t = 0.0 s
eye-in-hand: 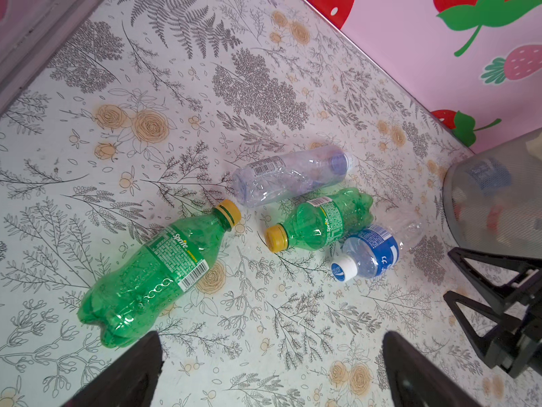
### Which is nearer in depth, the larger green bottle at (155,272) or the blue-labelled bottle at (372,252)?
the larger green bottle

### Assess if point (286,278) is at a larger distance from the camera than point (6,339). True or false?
true

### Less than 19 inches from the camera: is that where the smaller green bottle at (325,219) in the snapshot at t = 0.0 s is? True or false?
true

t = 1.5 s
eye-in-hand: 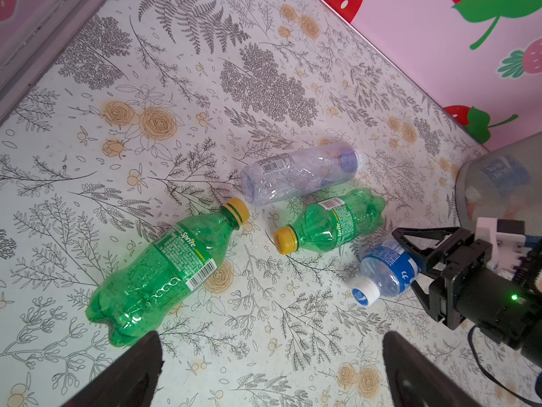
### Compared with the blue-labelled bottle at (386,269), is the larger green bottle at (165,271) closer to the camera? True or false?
true

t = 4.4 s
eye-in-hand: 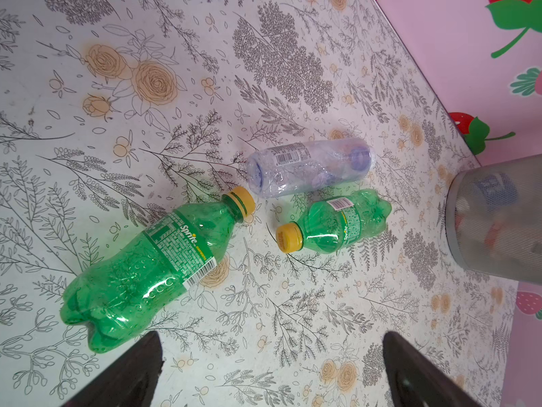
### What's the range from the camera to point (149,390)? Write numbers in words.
three inches

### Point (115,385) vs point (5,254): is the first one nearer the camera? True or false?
true

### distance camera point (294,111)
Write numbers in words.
twelve inches

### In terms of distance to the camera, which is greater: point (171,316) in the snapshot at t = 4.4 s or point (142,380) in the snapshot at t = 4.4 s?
point (171,316) in the snapshot at t = 4.4 s

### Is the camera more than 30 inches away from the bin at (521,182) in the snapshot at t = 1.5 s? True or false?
false

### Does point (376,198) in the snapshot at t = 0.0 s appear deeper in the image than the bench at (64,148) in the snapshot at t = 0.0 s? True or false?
true

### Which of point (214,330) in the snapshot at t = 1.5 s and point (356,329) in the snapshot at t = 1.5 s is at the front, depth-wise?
point (214,330) in the snapshot at t = 1.5 s

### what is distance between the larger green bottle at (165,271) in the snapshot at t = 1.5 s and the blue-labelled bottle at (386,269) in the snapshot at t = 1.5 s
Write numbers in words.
ten inches

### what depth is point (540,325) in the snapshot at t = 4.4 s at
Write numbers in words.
twenty-four inches

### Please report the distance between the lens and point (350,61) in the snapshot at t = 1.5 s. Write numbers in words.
seventeen inches

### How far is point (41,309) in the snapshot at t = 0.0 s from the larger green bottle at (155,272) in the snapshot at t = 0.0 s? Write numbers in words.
five inches

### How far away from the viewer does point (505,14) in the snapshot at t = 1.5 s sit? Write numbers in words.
fifteen inches

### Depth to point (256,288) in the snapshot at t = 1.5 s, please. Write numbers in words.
eleven inches

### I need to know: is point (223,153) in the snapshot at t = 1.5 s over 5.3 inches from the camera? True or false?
true

